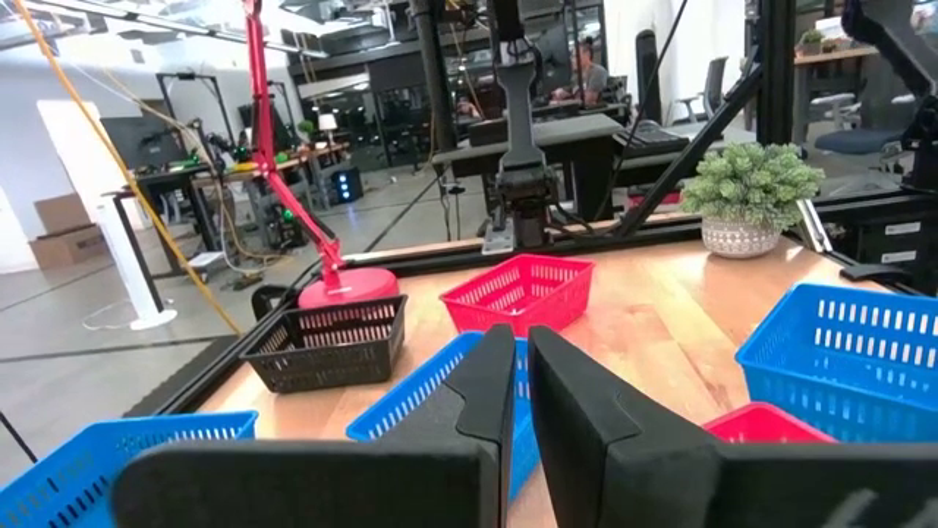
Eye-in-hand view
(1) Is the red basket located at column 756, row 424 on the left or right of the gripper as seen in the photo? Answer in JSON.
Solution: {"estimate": "right"}
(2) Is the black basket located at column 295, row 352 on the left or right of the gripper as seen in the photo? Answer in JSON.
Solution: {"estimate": "left"}
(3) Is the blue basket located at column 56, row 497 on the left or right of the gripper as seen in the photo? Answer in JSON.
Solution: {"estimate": "left"}
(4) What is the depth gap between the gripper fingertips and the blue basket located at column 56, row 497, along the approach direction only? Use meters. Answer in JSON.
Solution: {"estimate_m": 0.164}
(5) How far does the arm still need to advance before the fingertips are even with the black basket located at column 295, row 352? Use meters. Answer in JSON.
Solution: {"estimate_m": 0.306}
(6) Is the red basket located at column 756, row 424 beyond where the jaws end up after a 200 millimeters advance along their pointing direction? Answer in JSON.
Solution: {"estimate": false}
